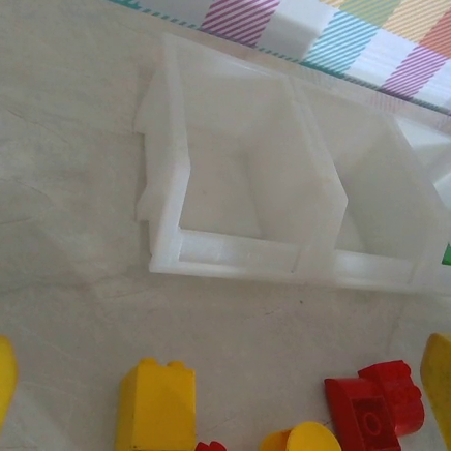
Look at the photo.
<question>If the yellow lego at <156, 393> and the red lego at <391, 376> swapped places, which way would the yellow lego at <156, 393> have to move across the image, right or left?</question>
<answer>right</answer>
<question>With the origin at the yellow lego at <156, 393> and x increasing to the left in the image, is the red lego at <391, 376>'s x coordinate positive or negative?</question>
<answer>negative</answer>
